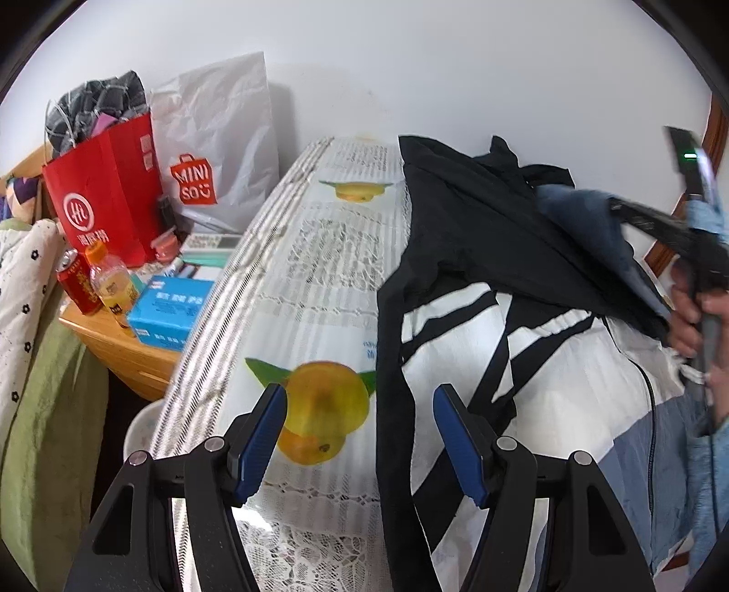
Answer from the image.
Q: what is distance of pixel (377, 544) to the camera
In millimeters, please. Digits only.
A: 106
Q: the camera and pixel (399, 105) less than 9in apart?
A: No.
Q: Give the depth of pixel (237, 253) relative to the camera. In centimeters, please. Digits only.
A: 21.9
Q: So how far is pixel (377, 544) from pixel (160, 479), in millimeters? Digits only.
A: 107
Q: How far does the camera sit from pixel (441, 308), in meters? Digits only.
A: 0.193
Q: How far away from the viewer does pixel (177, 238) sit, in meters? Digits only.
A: 0.436
